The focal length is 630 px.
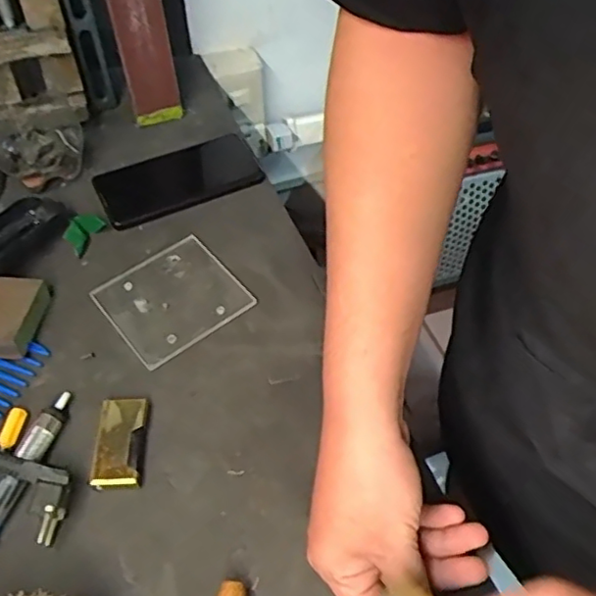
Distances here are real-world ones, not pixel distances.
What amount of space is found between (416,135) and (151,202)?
0.34 metres

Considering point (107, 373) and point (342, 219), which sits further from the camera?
point (107, 373)

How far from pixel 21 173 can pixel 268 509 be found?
0.42 metres

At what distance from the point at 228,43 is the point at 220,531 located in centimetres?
60.7

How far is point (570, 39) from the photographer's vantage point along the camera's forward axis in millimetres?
229

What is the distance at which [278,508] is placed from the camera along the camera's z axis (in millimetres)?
455

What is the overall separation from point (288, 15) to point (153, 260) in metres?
0.39

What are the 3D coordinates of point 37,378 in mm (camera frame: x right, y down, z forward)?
(-214, 66, 514)

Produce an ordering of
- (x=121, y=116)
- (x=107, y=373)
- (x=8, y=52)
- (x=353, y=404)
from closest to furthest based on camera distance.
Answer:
(x=353, y=404), (x=107, y=373), (x=8, y=52), (x=121, y=116)

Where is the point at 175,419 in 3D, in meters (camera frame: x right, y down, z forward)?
(-0.096, 0.095, 0.492)

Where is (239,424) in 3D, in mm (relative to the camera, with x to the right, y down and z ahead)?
(-46, 100, 494)

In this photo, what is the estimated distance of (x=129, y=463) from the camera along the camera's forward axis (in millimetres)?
459

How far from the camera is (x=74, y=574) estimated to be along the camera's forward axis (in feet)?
1.39

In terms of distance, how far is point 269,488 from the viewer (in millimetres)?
465

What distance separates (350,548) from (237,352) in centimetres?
20.3

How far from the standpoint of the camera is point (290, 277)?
58.9 cm

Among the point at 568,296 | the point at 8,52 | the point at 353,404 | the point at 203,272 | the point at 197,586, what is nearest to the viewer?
the point at 568,296

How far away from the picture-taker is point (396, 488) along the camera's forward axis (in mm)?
378

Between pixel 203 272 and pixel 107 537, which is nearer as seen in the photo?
pixel 107 537

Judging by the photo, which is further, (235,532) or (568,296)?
(235,532)

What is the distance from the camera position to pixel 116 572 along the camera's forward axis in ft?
1.40

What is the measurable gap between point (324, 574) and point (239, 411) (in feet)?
0.50

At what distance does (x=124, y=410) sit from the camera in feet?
1.58
